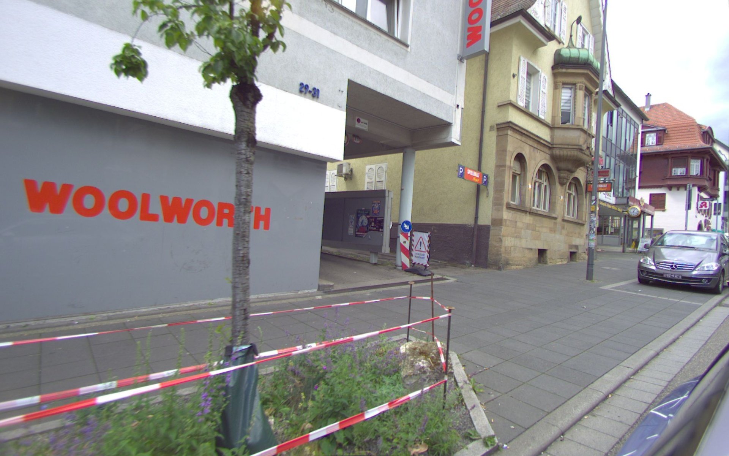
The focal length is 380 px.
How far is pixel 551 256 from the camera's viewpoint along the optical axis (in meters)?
14.2

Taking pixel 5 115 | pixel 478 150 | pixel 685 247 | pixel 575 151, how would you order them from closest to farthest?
pixel 5 115 < pixel 685 247 < pixel 478 150 < pixel 575 151

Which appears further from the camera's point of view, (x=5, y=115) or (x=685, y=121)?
(x=685, y=121)

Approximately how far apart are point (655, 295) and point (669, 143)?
37344 mm

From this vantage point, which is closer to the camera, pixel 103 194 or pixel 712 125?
pixel 103 194

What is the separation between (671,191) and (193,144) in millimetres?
45057

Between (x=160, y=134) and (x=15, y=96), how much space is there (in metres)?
1.59

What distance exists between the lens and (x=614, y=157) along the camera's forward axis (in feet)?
87.2

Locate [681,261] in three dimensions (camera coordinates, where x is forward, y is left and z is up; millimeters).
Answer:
(9917, -8465, -964)

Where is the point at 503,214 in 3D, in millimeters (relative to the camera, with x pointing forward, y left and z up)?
(12080, -4600, 287)

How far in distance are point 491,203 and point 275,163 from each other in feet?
26.6

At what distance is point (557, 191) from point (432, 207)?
505 centimetres

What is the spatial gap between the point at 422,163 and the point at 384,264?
5396 mm

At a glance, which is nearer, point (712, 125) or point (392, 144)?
point (392, 144)

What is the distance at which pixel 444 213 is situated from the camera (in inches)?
543

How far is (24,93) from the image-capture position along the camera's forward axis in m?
4.57

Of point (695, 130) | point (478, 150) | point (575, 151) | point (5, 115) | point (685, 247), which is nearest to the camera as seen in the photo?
point (5, 115)

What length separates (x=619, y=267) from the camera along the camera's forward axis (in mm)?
13776

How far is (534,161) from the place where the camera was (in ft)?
43.7

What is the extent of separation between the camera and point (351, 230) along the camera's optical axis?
1205 centimetres

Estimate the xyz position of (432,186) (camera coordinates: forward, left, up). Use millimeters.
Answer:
(14256, -2745, 1344)

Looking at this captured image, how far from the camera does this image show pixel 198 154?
5900 mm

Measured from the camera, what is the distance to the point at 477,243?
41.2ft
